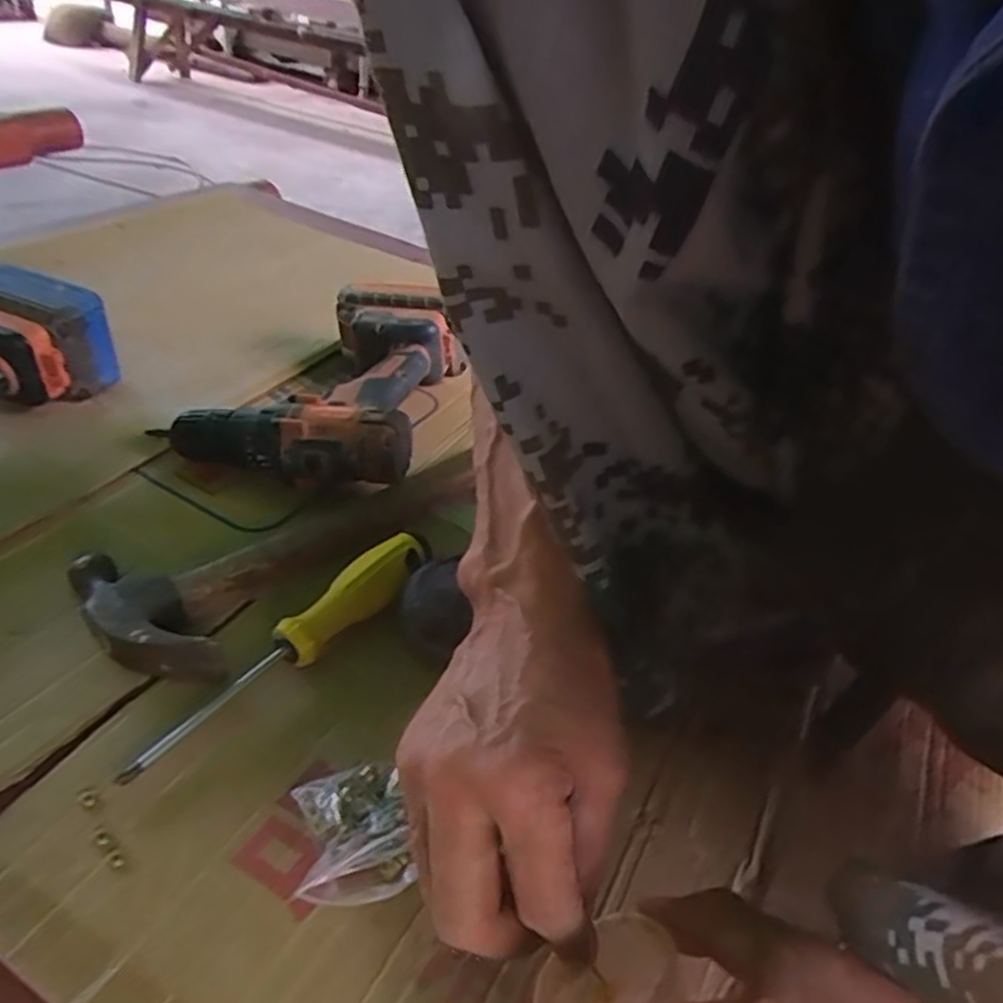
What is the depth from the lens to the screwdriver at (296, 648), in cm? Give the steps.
Opposite edges: (125, 783), (422, 538)
Real size across the line of sight ≈ 21.2 cm
Size in pixels = √((422 - 125)² + (783 - 538)²) = 385 px
Focal length ≈ 740 px
Distance = focal length × real size / size in pixels = 740 × 21.2 / 385 = 40.7 cm
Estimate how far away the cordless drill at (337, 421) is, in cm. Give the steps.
Opposite edges: (194, 461), (430, 288)
Real size across the line of sight ≈ 22.9 cm
Size in pixels = √((430 - 194)² + (461 - 288)²) = 293 px
Distance = focal length × real size / size in pixels = 740 × 22.9 / 293 = 57.8 cm
